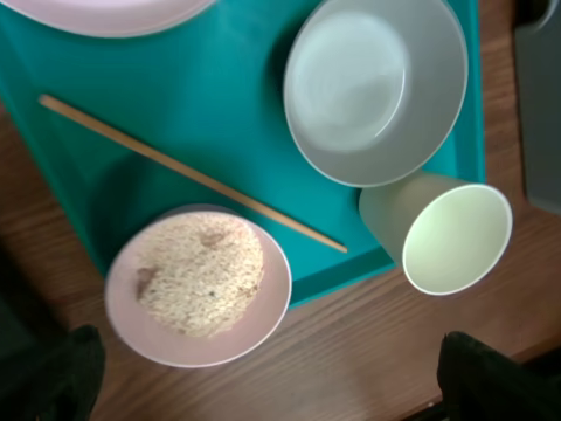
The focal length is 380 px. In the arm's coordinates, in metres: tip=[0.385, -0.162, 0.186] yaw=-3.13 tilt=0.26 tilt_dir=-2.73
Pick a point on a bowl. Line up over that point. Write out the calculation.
Bowl: pixel (374, 88)
Where the gripper would land: (208, 167)
Offset right in the image ≈ 0.119 m
Offset up in the image ≈ 0.054 m
Image right, in the arm's axes = (cos(yaw), sin(yaw)) = (cos(-3.13), sin(-3.13)) = (-1.000, -0.012)
Image up, in the arm's axes = (-sin(yaw), cos(yaw)) = (0.012, -1.000)
Move = offset right · image right + offset up · image up = 0.119 · (-1.000, -0.012) + 0.054 · (0.012, -1.000) = (-0.118, -0.055) m
New position = tip + move = (0.385, -0.162) + (-0.118, -0.055) = (0.267, -0.217) m
Distance to move = √((-0.118)² + (-0.055)²) = 0.130 m
Lined up to begin with (within 0.02 m)? 0.130 ≥ 0.02, so no
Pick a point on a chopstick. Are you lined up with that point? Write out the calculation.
Chopstick: pixel (50, 101)
Where the gripper would land: (208, 167)
Offset right in the image ≈ -0.092 m
Offset up in the image ≈ 0.046 m
Image right, in the arm's axes = (cos(yaw), sin(yaw)) = (cos(-3.13), sin(-3.13)) = (-1.000, -0.012)
Image up, in the arm's axes = (-sin(yaw), cos(yaw)) = (0.012, -1.000)
Move = offset right · image right + offset up · image up = -0.092 · (-1.000, -0.012) + 0.046 · (0.012, -1.000) = (0.093, -0.045) m
New position = tip + move = (0.385, -0.162) + (0.093, -0.045) = (0.478, -0.207) m
Distance to move = √(0.093² + (-0.045)²) = 0.103 m
Lined up (within 0.02 m)? 0.103 ≥ 0.02, so no
